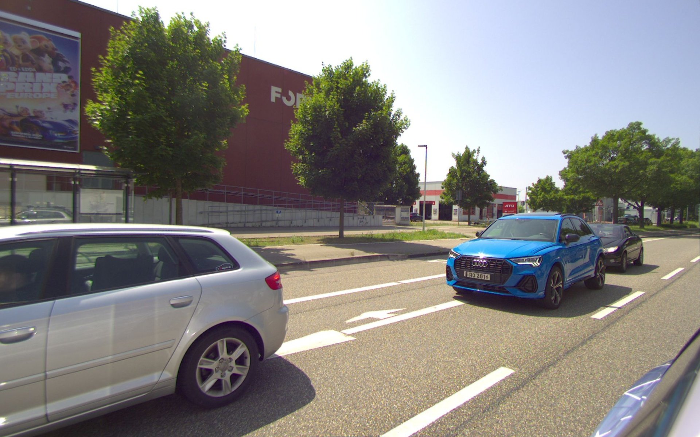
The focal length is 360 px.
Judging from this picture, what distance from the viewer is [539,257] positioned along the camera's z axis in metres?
5.81

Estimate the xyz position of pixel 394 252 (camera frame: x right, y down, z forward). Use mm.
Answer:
(1805, 1367, 13313)

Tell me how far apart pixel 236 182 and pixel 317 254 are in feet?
53.6

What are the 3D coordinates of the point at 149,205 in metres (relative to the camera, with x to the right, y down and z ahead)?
(-11.38, -0.50, 21.05)

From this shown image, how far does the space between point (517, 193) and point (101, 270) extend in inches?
3348

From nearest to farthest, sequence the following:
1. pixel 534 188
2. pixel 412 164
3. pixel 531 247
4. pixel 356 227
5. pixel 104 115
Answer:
pixel 531 247
pixel 104 115
pixel 356 227
pixel 412 164
pixel 534 188

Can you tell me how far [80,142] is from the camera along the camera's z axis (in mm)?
20204

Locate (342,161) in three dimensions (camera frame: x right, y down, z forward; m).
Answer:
(-0.11, -2.16, 15.43)

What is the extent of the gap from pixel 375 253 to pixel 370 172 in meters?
4.47

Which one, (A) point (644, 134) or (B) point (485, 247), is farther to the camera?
(A) point (644, 134)

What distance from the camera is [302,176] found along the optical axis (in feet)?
57.8

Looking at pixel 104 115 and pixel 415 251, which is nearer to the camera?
pixel 104 115

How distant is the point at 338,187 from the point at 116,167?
8.88 m

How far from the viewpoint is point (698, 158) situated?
156 ft

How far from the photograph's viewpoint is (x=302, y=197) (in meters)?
30.0

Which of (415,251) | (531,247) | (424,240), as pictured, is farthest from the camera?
(424,240)

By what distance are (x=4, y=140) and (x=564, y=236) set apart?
80.1 feet

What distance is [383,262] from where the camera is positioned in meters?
11.9

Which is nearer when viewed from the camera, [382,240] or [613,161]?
[382,240]

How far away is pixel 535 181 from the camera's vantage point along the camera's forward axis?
55.9 metres

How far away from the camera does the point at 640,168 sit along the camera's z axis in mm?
35501

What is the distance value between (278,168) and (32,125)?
48.0 feet

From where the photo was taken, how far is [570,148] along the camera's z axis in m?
37.6
